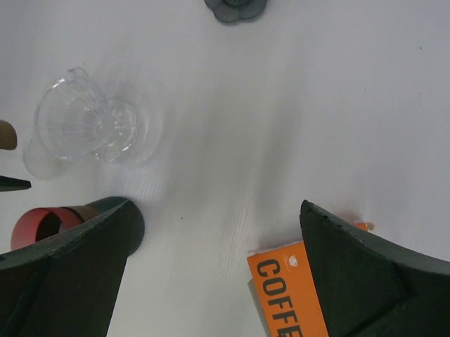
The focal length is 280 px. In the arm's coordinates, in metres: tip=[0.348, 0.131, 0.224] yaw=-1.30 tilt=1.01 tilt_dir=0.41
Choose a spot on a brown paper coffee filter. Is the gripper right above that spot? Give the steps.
Brown paper coffee filter: pixel (8, 136)
Spot straight below the gripper: (255, 206)
Offset right in the image: about -0.298 m
Offset up in the image: about 0.086 m
Image right, in the arm's axes = (cos(yaw), sin(yaw)) = (cos(-1.30), sin(-1.30)) = (0.267, -0.964)
Image up, in the arm's axes = (-sin(yaw), cos(yaw)) = (0.964, 0.267)
Move = offset right * image right + offset up * image up = -0.298 * (0.267, -0.964) + 0.086 * (0.964, 0.267) = (0.003, 0.310) m
Goal = tip + move = (0.348, 0.131) + (0.003, 0.310) = (0.351, 0.441) m
Length of the move = sqrt(0.003^2 + 0.310^2) = 0.310 m
Lined up (within 0.02 m)? 0.310 >= 0.02, so no
